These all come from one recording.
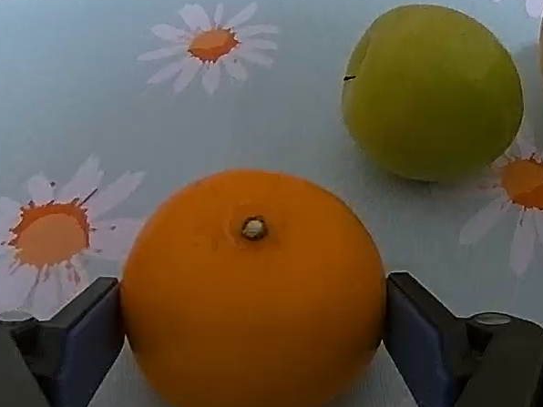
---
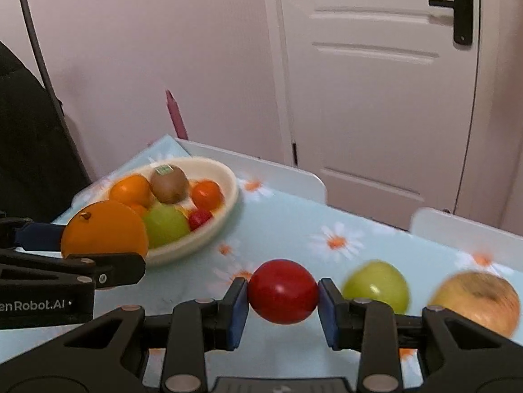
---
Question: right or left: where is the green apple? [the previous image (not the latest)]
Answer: right

